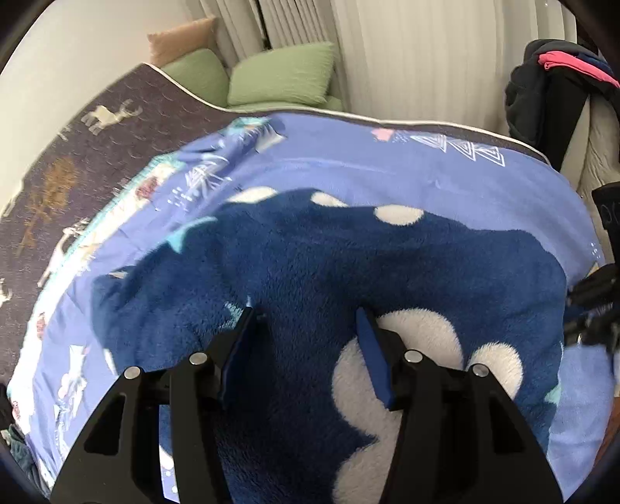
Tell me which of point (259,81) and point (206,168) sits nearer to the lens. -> Point (206,168)
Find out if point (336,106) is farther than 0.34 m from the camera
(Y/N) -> Y
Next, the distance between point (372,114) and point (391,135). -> Around 0.726 m
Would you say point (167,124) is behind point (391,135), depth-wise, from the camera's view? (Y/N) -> Y
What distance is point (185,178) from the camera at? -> Around 0.325 m
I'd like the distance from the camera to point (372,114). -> Around 0.993 m
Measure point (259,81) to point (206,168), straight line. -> Around 0.817 m
